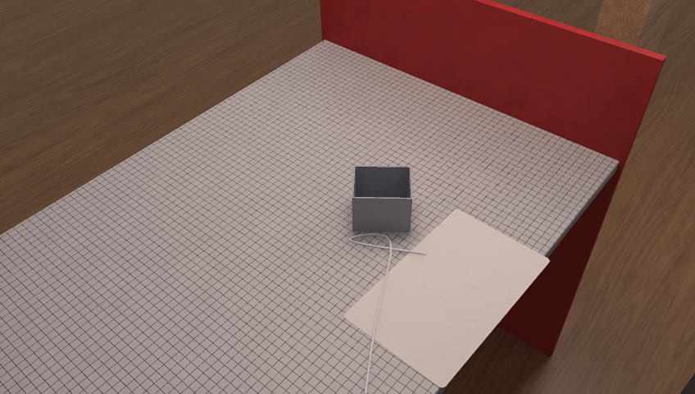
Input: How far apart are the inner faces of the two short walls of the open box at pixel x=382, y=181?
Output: about 11 cm
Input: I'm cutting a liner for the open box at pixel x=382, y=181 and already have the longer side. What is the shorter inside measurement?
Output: about 9 cm
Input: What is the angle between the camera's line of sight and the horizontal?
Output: about 44 degrees
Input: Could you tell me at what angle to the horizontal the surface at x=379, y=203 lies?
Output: about 90 degrees
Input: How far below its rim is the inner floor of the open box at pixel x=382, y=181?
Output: about 9 cm
